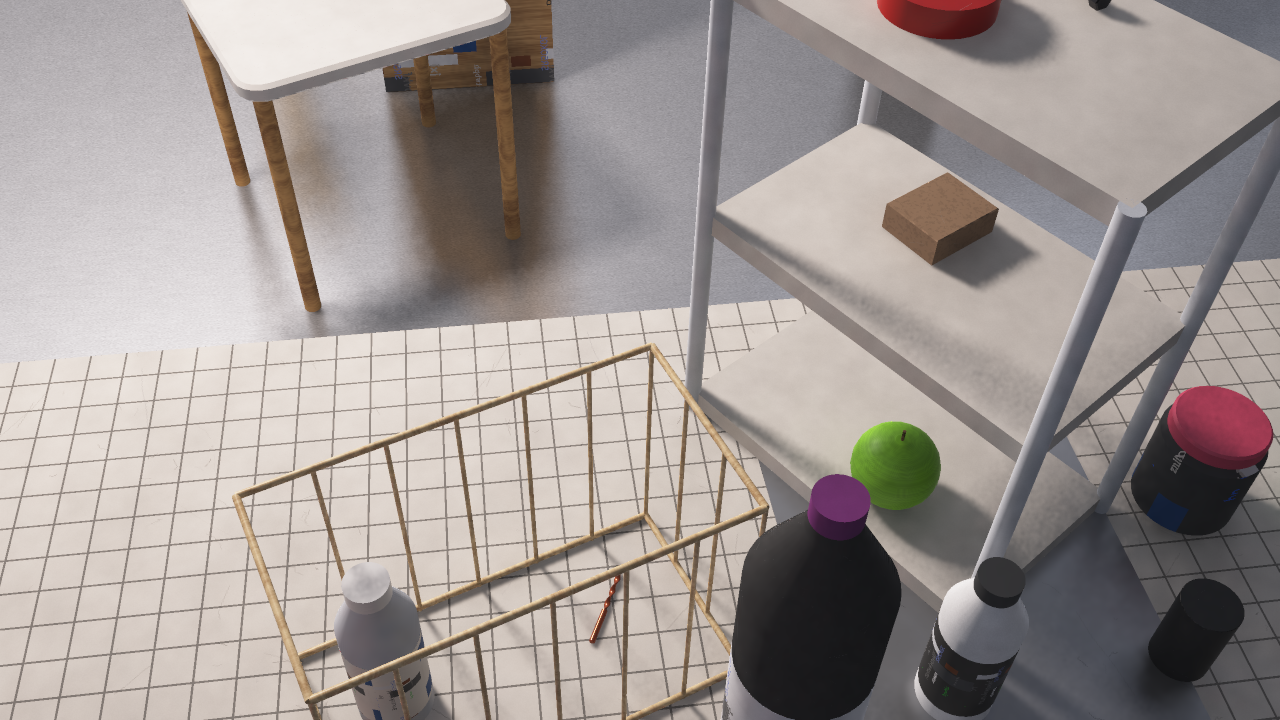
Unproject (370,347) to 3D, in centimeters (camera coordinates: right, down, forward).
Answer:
(-24.2, -1.1, 111.7)

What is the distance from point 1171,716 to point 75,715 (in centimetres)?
77.5

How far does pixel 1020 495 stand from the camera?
2.600ft

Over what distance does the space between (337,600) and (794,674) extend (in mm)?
407

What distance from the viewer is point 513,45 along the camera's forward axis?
2.507 meters

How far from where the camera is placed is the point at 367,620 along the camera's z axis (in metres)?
0.780

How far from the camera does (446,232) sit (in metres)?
2.267

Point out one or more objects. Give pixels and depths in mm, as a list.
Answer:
- box (939, 218): 884 mm
- jar (1202, 460): 933 mm

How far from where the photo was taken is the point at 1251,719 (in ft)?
2.916

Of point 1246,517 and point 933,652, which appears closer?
point 933,652

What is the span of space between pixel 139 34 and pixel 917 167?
7.277ft

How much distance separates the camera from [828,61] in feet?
8.719

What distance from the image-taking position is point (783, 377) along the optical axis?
3.533 feet

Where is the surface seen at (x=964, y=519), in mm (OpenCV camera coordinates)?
(255, 125, 979)

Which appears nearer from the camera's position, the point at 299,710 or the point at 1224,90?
the point at 1224,90

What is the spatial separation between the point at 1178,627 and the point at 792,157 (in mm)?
1665

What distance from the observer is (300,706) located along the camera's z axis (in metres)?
0.882

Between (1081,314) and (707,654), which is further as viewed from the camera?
(707,654)
